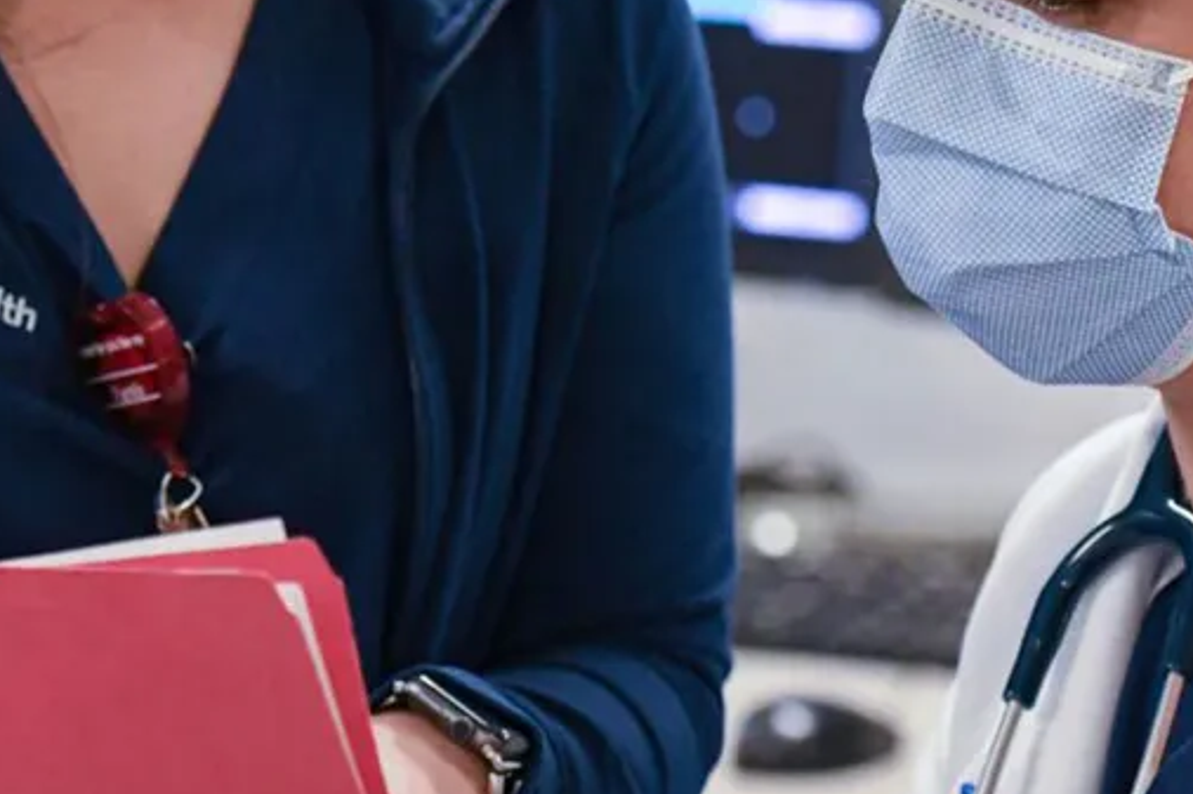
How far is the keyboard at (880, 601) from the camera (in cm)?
198.7
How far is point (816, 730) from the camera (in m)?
1.852
